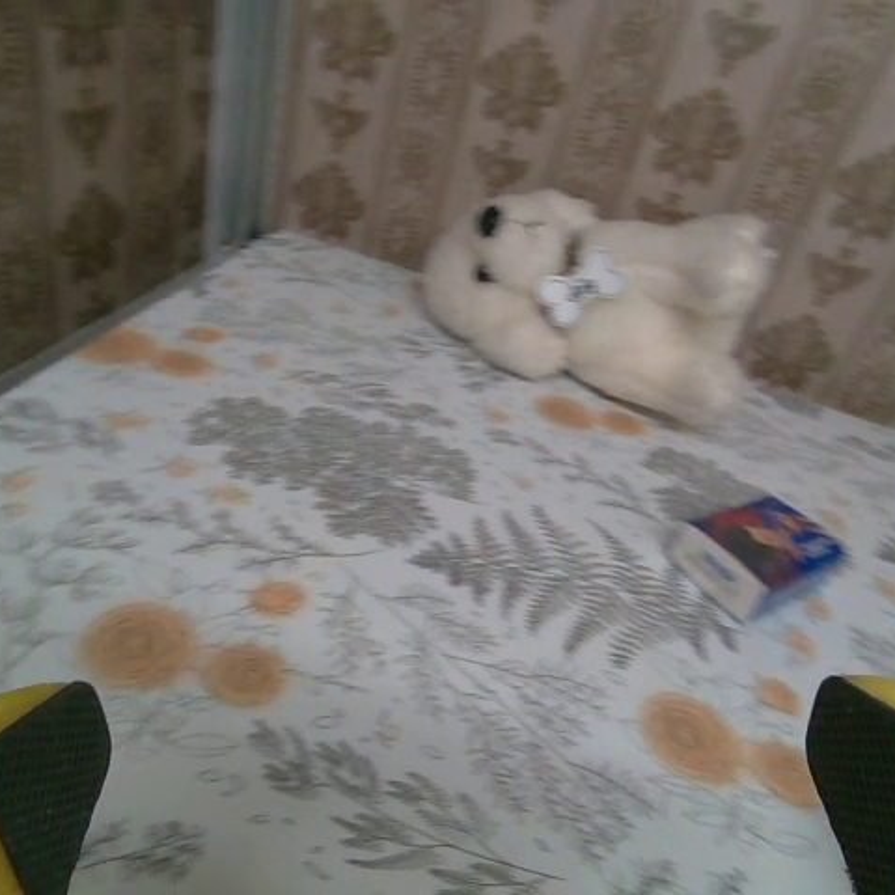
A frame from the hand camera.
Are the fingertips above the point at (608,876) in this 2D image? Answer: yes
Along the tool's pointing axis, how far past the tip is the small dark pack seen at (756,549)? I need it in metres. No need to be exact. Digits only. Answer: 0.23
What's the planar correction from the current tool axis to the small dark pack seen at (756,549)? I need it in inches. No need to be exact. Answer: 6 right and 5 down
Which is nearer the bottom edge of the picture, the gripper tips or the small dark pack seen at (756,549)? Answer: the gripper tips
